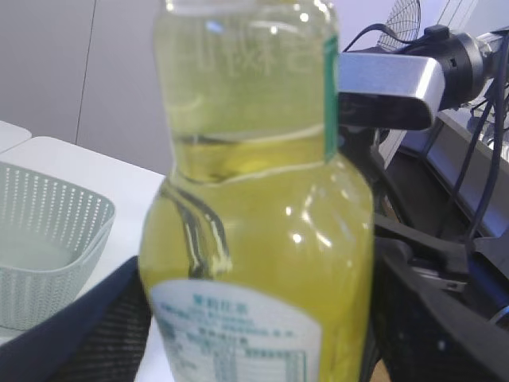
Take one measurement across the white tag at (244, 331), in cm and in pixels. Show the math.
Physical span ≈ 3.9 cm
Edge pixels: (161, 331), (320, 331)
Apparent span = 320 − 161 = 159 px
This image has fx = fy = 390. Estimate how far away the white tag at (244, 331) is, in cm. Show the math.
Distance = focal length × physical span ÷ apparent span = 390 × 3.9 ÷ 159 = 9.6 cm
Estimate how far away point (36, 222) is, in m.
0.493
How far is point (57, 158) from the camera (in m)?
0.683
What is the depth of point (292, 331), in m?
0.088
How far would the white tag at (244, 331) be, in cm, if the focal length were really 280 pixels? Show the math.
Distance = focal length × physical span ÷ apparent span = 280 × 3.9 ÷ 159 = 6.9 cm
